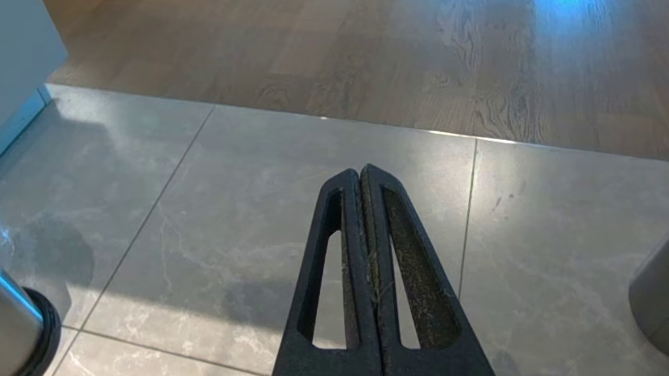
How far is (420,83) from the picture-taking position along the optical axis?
1.22 m

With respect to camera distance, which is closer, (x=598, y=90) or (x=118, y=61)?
(x=598, y=90)

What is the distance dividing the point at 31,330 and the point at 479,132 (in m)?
0.91

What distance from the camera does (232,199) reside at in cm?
99.2

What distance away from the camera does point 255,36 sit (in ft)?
4.51

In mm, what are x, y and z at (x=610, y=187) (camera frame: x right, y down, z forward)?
(518, 1, 979)

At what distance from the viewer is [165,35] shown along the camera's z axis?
4.581ft

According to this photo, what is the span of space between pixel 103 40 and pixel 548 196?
1.19 metres

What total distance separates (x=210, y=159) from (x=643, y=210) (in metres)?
0.83

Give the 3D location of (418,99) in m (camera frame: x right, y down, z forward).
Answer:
(0.189, -0.197, 1.180)

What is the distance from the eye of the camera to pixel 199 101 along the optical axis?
1200mm

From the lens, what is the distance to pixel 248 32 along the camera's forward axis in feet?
4.55

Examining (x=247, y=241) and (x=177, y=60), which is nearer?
(x=247, y=241)

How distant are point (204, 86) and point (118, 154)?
0.27 m

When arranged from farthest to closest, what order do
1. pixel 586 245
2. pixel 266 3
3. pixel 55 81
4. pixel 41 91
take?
pixel 266 3
pixel 55 81
pixel 41 91
pixel 586 245

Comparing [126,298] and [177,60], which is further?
[177,60]

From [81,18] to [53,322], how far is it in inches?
39.91

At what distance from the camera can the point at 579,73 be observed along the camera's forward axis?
1223 millimetres

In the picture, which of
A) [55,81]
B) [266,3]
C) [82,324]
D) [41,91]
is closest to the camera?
[82,324]

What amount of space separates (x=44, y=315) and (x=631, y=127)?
46.28 inches

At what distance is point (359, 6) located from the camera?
1457 mm

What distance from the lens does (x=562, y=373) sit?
0.74m

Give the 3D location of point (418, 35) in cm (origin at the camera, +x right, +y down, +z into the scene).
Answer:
(21.5, -38.9, 134.9)
